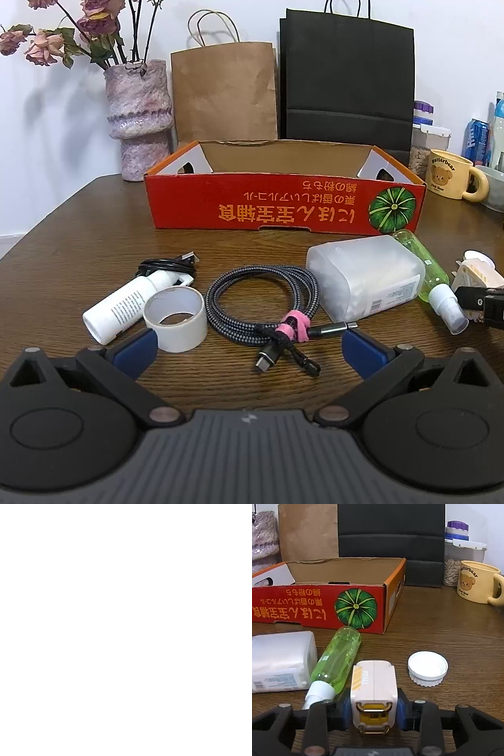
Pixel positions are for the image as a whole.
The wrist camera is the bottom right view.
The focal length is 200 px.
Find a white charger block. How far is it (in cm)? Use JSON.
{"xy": [374, 682], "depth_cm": 13.2}
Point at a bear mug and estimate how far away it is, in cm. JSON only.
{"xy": [479, 582], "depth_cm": 36.2}
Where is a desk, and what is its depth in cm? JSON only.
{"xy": [467, 640], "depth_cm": 26.5}
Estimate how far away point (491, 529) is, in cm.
44.8
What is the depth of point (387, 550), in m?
0.438
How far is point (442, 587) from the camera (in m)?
0.466
